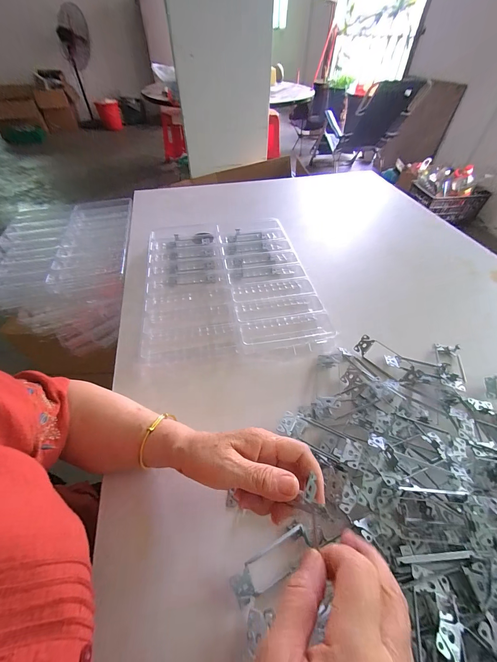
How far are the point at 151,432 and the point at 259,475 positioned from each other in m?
0.141

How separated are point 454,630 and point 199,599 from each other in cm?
23.1

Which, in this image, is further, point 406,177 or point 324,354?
point 406,177

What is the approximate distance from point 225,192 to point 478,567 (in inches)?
39.79

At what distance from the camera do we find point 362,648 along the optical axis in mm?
135

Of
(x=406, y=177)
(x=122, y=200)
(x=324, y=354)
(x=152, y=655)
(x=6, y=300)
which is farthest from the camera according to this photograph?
(x=406, y=177)

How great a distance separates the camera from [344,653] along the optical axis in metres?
0.134

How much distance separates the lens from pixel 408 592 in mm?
253

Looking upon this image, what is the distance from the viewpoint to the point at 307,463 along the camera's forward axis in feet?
0.833

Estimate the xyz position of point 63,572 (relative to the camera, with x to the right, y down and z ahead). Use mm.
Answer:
(-137, 179, 196)

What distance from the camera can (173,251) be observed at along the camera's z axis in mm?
661

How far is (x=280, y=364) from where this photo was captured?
0.453m

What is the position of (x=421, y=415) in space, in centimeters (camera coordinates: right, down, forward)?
(24.1, 11.8, 37.1)

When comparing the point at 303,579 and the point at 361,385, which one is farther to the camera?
the point at 361,385

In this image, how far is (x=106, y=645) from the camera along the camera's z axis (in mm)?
251

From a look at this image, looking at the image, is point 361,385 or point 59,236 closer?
point 361,385

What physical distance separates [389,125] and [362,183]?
1523mm

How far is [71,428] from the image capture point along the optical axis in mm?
323

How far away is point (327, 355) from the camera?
1.508 feet

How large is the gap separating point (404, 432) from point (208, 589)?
0.955ft

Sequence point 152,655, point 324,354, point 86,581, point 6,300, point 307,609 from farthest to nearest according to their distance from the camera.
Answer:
point 6,300
point 324,354
point 152,655
point 86,581
point 307,609

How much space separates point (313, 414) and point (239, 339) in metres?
0.181

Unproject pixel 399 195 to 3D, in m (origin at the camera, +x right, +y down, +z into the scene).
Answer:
(0.483, -0.433, 0.847)
